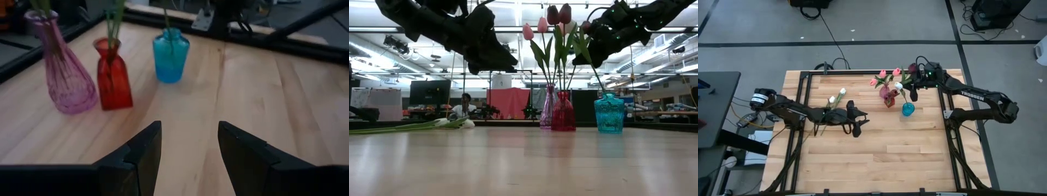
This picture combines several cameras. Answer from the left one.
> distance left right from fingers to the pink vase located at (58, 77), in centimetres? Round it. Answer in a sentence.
With respect to the gripper tips, the lateral displacement of the pink vase located at (58, 77) is 18 centimetres to the left.
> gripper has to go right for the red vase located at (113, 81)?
no
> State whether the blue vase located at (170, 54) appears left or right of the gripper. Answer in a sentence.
Aligning the TCP with the blue vase located at (170, 54) requires a shift to the left.
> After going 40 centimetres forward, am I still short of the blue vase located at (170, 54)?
no
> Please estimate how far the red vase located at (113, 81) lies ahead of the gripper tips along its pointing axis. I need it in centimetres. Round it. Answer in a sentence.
Projected onto the approach axis, the distance from the fingertips to the red vase located at (113, 81) comes to 17 centimetres.
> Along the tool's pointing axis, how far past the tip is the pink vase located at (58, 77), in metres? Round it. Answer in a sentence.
Along where the gripper points, the separation between its tips and the pink vase located at (58, 77) is 0.15 metres.
